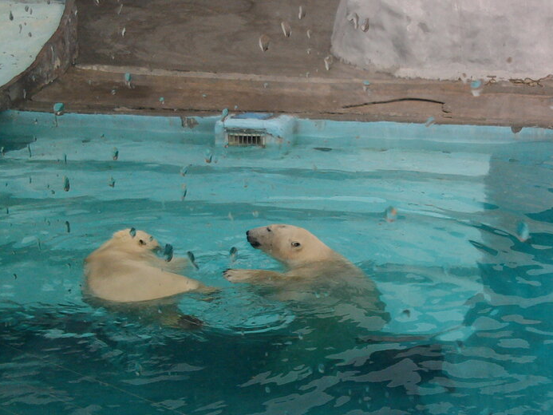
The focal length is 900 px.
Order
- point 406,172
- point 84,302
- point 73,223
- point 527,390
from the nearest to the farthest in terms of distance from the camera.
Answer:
1. point 527,390
2. point 84,302
3. point 73,223
4. point 406,172

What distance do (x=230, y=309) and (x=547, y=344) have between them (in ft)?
4.47

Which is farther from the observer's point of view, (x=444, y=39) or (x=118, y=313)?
(x=444, y=39)

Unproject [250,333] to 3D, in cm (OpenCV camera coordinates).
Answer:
(-10, 52, 376)

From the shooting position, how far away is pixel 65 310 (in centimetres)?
400

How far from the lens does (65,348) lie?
366 cm

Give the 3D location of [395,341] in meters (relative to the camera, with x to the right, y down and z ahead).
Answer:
(0.49, 0.56, 3.76)

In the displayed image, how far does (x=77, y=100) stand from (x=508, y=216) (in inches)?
151

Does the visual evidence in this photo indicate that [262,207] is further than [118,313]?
Yes

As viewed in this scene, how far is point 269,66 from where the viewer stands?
8.85 metres

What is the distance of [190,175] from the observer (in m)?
6.09

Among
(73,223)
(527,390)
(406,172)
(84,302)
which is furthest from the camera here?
(406,172)

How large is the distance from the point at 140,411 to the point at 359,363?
2.81 ft

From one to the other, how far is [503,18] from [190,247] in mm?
5016

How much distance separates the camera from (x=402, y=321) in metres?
3.99

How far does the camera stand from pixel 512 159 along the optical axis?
6.47 meters

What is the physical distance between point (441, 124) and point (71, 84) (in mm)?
3336

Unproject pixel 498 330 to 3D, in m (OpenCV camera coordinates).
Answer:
(0.97, 0.54, 3.91)

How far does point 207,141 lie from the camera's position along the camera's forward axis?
6764 mm

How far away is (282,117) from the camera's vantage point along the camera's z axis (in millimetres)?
6744

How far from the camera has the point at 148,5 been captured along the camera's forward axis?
11.0 meters

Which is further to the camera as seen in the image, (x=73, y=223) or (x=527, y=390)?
(x=73, y=223)

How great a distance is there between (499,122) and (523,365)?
3608mm
